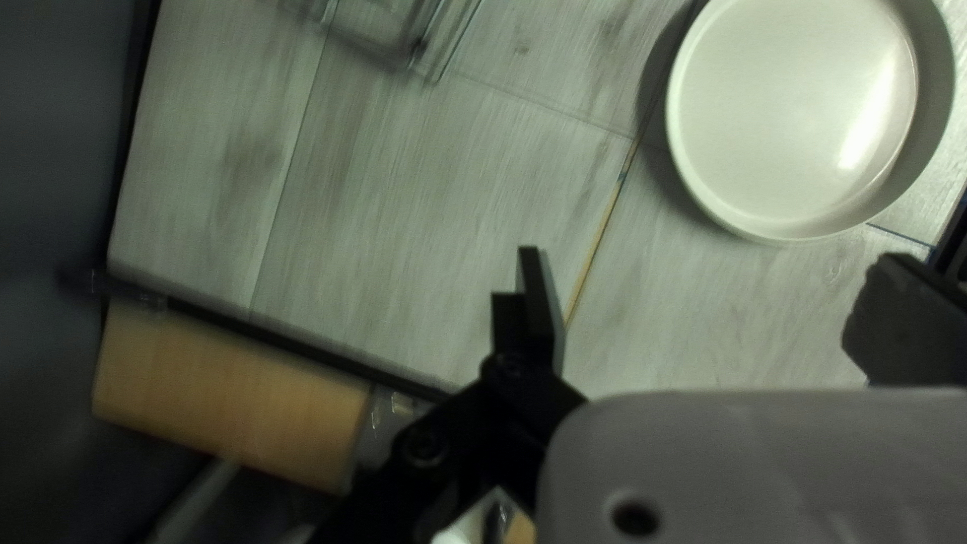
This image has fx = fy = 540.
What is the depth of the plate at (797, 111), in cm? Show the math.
Physical size ≈ 26.3 cm
Edges: (664, 122), (947, 122)
Size in pixels = 947 − 664 = 283 px
Distance = focal length × physical size ÷ size in pixels = 540 × 26.3 ÷ 283 = 50.2 cm
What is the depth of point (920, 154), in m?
0.508
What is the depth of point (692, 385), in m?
0.570
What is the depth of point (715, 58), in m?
0.506
